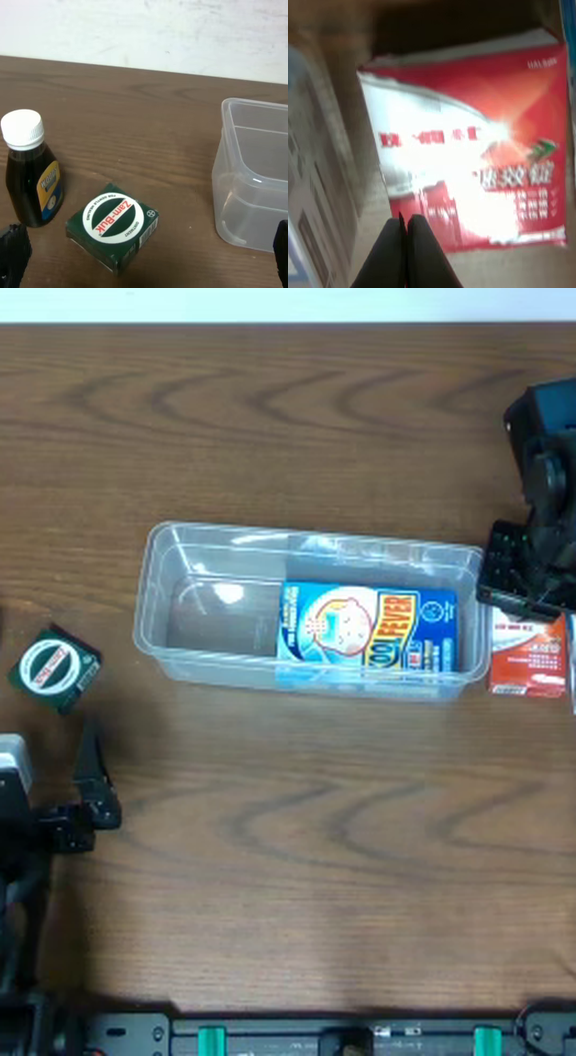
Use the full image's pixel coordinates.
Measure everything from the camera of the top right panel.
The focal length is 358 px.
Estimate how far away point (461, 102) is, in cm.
12.3
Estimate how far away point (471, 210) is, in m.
0.141
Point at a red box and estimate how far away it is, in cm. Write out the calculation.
Location: (468, 144)
Edges: (381, 168), (564, 135)
Apparent span = √((564 − 381)² + (168 − 135)²) = 186 px
True span ≈ 6.7 cm
Distance = focal length × true span ÷ apparent span = 358 × 6.7 ÷ 186 = 12.9 cm
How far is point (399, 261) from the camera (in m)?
0.070
